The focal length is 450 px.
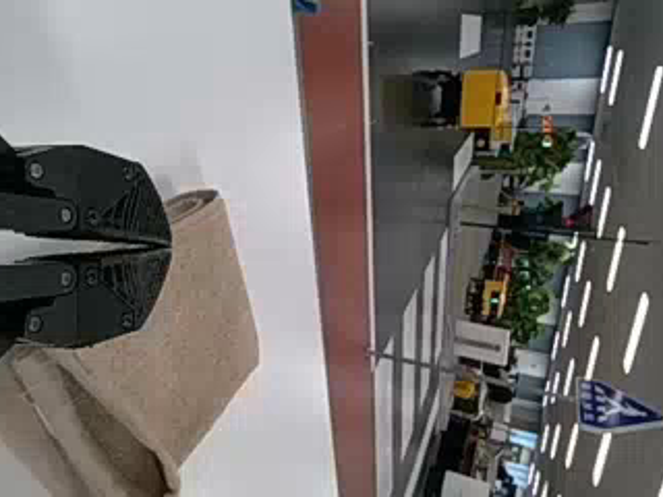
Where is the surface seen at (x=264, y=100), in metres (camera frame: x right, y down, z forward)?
(-0.070, -0.154, 0.462)

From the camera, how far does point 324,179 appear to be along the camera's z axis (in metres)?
2.65

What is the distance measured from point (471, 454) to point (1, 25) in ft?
32.08

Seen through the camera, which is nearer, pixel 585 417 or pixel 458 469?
pixel 585 417

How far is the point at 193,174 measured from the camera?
0.39 meters

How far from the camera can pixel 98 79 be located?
0.954 ft

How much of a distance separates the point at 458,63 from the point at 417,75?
2253mm

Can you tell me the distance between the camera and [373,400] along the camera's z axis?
13.647 ft

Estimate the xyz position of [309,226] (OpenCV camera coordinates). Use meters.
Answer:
(-0.029, -0.029, 0.590)

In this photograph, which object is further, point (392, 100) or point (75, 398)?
point (392, 100)

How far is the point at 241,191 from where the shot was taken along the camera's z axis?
0.45 m

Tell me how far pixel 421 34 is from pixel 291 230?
425.6 centimetres

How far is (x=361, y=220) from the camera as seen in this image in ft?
10.84

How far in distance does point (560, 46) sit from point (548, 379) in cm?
920.4

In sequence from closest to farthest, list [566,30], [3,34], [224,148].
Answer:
[3,34], [224,148], [566,30]

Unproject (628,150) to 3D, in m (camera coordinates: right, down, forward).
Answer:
(5.500, -1.828, 8.367)

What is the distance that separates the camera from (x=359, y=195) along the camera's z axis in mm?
3216

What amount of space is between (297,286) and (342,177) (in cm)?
238.1

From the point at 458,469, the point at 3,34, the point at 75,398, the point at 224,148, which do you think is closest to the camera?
the point at 3,34

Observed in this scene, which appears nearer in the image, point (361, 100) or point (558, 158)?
point (361, 100)

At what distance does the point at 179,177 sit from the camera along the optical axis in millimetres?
370

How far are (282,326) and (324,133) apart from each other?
215.7 cm

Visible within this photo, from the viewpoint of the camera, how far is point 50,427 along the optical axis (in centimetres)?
28.1
